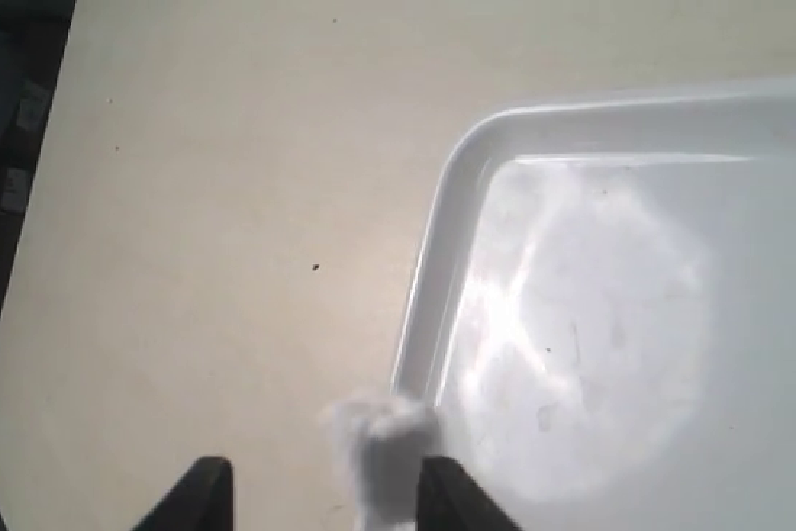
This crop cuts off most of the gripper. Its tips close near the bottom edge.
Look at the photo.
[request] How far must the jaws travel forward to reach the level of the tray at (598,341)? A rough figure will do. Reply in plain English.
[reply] Estimated 4 inches.
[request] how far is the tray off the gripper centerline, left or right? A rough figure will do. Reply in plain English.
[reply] Looks like 3 inches to the right.
